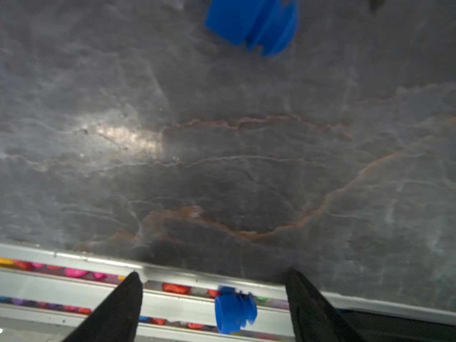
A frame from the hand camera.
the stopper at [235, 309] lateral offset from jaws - Right 1.0 cm.
